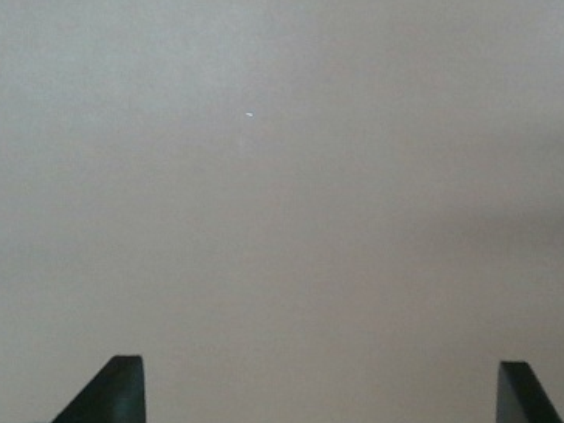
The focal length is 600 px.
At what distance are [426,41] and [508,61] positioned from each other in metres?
0.082

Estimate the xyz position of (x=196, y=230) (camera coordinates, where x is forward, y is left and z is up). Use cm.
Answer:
(63.1, 8.5, -1.8)

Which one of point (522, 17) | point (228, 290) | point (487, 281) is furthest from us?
point (228, 290)

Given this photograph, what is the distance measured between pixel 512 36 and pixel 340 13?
0.550 ft

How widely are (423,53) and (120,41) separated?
29.7cm

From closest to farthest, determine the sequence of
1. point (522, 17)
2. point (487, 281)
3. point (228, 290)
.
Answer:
point (522, 17) → point (487, 281) → point (228, 290)

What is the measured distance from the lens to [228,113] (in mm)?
601

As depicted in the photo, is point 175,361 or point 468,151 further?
point 175,361

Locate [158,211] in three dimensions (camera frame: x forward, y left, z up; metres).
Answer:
(0.633, 0.123, 0.001)

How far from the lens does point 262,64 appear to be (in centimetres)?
58.5

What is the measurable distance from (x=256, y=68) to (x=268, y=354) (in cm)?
29.5

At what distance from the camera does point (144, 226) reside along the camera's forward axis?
63.8 cm

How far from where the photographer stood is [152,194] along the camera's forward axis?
0.630 m

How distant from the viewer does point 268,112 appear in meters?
0.595

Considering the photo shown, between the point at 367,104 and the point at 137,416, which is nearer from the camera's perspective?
the point at 137,416

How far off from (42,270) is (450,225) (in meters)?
0.424

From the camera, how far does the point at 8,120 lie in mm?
634

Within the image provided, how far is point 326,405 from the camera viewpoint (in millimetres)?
653

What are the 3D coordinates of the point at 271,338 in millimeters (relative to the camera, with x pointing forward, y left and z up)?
(645, 9, -131)

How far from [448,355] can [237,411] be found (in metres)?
0.232

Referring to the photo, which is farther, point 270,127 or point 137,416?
point 270,127

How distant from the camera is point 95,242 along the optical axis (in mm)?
650

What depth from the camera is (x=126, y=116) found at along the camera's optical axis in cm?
61.6
